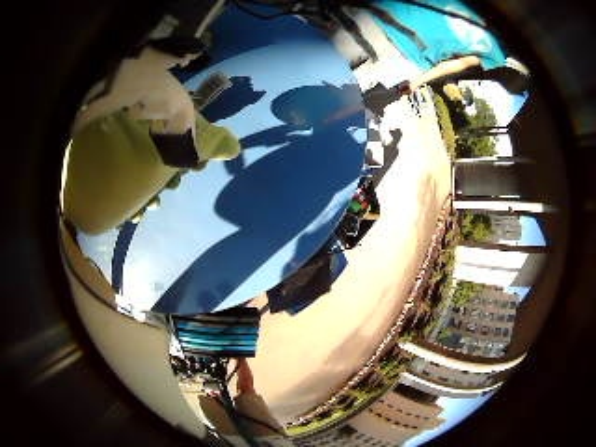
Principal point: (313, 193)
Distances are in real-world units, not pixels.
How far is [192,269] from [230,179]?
0.18 meters

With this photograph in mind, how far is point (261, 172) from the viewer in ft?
0.84

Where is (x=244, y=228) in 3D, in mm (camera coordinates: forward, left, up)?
(244, 124, -40)

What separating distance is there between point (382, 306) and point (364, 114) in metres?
3.06

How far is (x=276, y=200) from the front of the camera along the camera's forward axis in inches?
10.85

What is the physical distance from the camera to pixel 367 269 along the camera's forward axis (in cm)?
175.7

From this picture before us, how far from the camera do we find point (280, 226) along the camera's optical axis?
282 millimetres

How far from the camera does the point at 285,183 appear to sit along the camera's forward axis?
285mm

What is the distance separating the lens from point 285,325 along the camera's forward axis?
3.682 ft

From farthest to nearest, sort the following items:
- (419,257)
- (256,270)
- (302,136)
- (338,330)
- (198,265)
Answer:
(419,257) → (338,330) → (302,136) → (256,270) → (198,265)

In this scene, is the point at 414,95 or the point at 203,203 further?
the point at 414,95

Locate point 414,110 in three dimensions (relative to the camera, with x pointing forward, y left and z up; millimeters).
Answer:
(2902, -2905, 2717)

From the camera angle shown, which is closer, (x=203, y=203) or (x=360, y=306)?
(x=203, y=203)

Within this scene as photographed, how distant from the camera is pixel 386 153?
183.1 cm

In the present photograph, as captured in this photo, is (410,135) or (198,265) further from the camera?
(410,135)

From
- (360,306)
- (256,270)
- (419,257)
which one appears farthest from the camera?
(419,257)

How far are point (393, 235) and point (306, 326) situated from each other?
6.164ft

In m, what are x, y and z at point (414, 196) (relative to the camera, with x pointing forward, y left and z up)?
(2.669, -2.251, 0.221)

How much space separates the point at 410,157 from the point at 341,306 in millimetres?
3111

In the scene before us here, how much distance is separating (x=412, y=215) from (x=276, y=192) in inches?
127.66

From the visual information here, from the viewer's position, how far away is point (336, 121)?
356mm

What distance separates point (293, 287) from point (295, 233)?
44.4 centimetres

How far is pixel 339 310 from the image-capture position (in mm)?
1505
